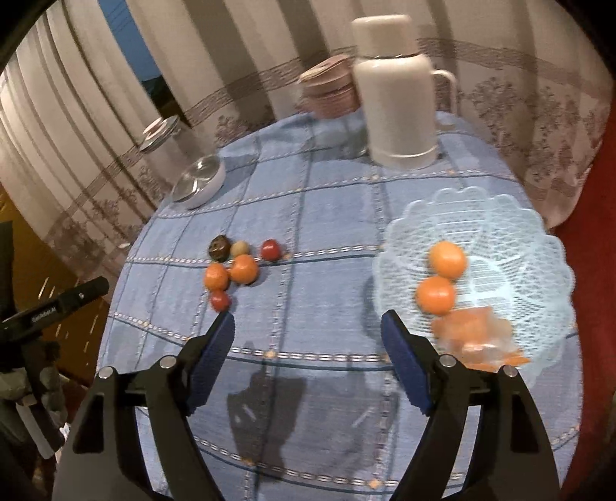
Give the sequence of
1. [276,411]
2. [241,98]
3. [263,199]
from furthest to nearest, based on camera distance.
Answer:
[241,98] → [263,199] → [276,411]

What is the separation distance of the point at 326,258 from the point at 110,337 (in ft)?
1.475

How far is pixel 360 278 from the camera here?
0.863 feet

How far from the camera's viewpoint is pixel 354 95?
29.9cm

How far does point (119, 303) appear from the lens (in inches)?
14.69

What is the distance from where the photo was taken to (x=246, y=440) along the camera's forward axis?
18.7 cm

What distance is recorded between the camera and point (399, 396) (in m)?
0.177

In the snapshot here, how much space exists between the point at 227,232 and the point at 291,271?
0.151 m

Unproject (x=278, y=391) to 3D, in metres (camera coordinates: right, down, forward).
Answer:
(-0.028, 0.146, 0.217)

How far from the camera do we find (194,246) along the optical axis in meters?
0.397

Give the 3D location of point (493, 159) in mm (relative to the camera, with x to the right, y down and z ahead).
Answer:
(334, -164, 298)

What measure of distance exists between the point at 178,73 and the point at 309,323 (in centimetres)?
59.5

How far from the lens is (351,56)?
258 millimetres

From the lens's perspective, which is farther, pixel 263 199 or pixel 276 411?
pixel 263 199

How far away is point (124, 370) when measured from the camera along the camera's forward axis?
0.282 metres

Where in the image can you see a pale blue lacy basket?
[519,246]

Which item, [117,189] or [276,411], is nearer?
[276,411]

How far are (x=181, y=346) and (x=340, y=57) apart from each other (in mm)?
488
